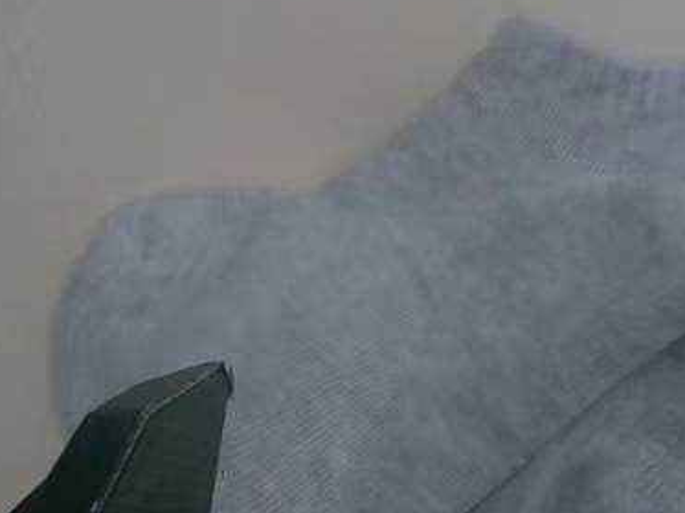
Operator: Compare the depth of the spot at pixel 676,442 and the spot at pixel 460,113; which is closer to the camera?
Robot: spot at pixel 676,442
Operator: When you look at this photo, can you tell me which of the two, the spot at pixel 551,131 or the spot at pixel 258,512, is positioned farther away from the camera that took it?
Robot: spot at pixel 551,131
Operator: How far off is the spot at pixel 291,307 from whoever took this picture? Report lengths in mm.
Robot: 160
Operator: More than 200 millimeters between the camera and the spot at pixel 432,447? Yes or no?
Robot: No.
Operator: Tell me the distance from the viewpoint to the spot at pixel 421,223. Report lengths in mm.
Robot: 167
